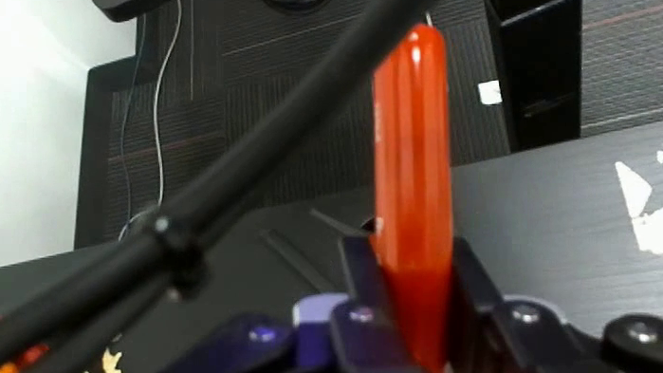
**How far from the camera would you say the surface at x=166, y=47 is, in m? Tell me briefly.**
1.72m, roughly.

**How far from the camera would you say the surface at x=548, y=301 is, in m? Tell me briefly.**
0.46m, roughly.

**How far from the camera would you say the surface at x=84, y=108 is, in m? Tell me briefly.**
1.62m, roughly.

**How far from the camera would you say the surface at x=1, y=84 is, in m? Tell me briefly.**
1.33m, roughly.

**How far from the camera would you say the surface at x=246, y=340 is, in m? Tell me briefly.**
0.12m, roughly.

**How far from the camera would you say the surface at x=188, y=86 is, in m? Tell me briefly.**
1.65m, roughly.

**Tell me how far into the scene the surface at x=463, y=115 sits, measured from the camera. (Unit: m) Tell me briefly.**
Estimated at 1.39m.

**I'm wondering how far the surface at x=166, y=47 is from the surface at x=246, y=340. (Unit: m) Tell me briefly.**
It comes to 1.70m.

